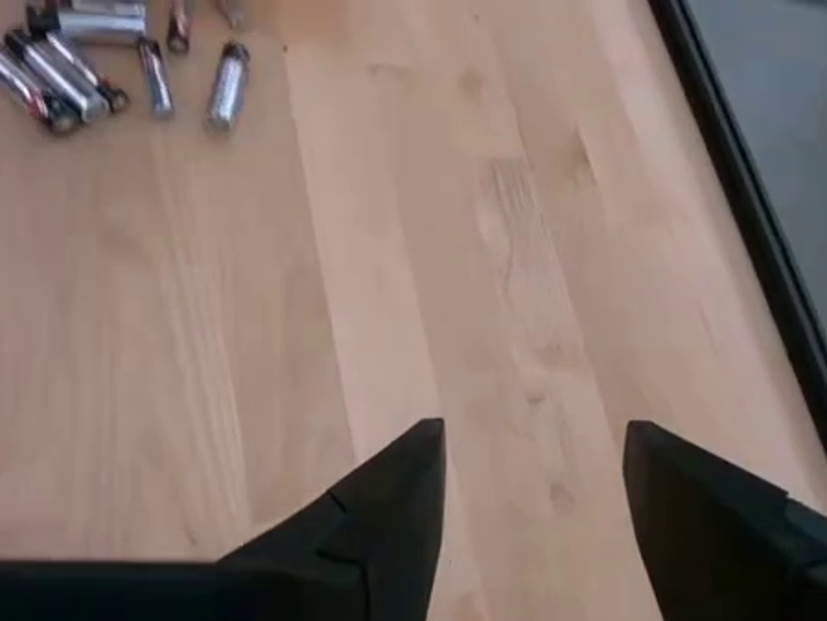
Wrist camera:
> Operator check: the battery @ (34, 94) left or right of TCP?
Left.
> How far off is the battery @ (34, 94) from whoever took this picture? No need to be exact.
~0.27 m.
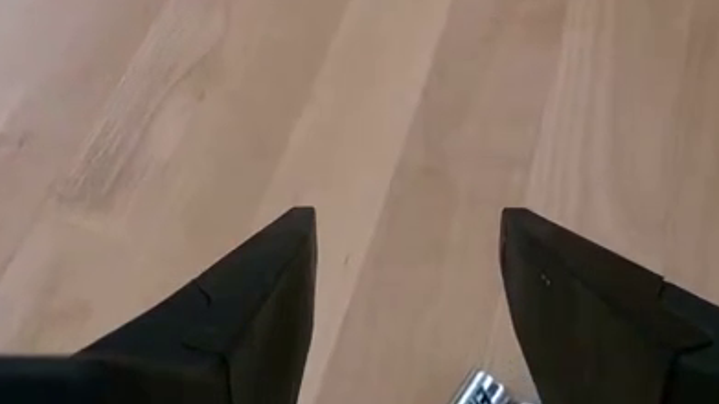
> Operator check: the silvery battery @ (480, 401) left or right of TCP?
Right.
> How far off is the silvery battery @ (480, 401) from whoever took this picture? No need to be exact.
~0.17 m.
